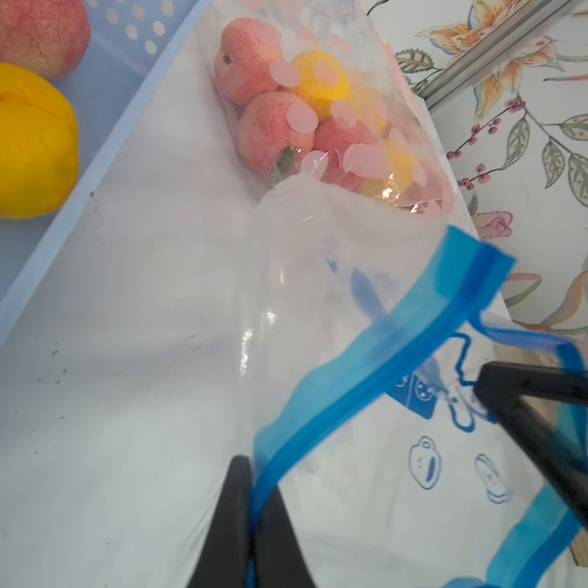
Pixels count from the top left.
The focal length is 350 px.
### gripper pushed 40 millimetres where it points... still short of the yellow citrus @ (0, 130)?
Yep.

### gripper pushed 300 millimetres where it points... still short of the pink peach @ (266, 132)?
Nope.

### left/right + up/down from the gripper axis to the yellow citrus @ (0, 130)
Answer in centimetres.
left by 10.3; up by 7.3

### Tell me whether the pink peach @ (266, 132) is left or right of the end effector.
right

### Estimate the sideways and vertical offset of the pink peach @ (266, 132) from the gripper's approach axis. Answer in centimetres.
right by 1.3; up by 6.0

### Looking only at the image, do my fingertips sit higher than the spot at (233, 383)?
Nope.

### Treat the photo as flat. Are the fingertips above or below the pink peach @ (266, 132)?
Below.

